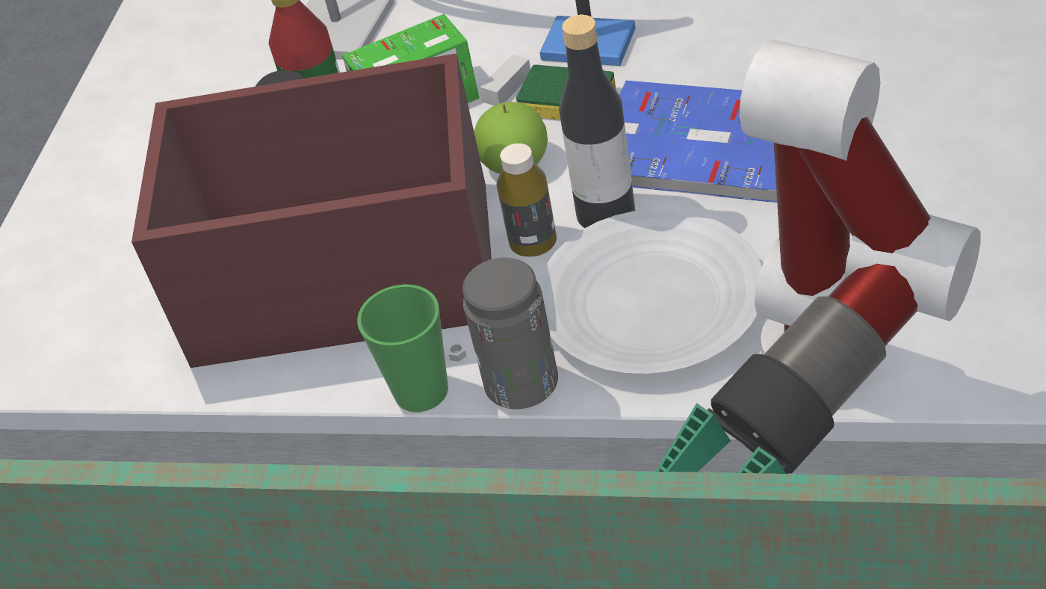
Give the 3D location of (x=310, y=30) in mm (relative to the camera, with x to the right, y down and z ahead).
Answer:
(-219, -272, 1505)

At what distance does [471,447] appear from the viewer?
7.138ft

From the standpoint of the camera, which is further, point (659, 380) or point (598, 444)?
point (598, 444)

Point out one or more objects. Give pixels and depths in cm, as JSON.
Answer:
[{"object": "bottle", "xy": [593, 129], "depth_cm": 136.3}, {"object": "block", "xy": [505, 80], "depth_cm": 162.0}]

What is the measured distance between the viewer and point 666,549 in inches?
37.30

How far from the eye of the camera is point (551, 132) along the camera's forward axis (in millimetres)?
1579

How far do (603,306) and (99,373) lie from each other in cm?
49.5

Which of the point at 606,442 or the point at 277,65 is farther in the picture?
the point at 606,442

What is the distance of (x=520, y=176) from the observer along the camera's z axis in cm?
138.6

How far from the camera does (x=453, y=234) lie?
4.304ft

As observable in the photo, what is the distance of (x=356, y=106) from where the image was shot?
1.44 meters

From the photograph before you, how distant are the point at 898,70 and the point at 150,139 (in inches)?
30.80

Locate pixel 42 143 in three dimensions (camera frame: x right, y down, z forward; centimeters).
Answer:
(-94.2, -29.5, 286.4)

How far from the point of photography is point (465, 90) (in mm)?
1622

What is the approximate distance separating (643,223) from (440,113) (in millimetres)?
229

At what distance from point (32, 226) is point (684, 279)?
2.372ft

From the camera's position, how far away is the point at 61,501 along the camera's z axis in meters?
1.00
